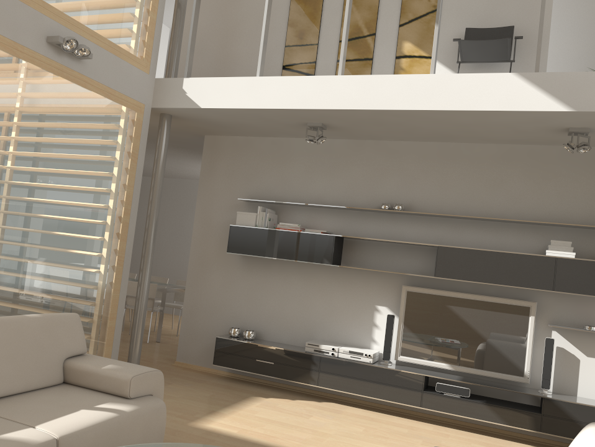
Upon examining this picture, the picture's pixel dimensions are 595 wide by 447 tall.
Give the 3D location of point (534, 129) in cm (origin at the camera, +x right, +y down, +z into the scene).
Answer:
(200, -80, 465)

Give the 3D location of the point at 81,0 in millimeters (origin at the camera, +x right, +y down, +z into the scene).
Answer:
(-1778, -1831, 4557)

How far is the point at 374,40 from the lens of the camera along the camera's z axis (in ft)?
19.2

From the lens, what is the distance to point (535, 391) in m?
4.81

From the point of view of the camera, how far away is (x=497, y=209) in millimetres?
5241

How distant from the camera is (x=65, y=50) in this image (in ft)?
14.2

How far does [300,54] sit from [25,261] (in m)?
3.59

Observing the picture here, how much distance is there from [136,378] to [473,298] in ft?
10.5

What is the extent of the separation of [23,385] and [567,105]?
412 cm

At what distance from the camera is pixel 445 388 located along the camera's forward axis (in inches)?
196

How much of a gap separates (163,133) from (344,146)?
189cm

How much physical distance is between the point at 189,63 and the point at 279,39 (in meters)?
1.30

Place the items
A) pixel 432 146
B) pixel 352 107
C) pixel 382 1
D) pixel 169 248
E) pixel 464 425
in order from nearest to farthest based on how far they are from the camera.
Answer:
pixel 352 107, pixel 464 425, pixel 432 146, pixel 382 1, pixel 169 248

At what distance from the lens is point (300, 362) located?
216 inches

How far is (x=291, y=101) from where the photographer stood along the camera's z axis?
16.2ft

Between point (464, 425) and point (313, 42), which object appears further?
point (313, 42)

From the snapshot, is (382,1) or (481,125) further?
(382,1)

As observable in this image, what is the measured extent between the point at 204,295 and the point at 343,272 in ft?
5.55

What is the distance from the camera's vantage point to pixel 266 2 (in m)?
5.19

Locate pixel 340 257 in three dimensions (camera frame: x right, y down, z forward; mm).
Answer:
(441, 354, 5706)

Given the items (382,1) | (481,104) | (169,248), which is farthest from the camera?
(169,248)

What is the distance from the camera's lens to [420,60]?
5661mm
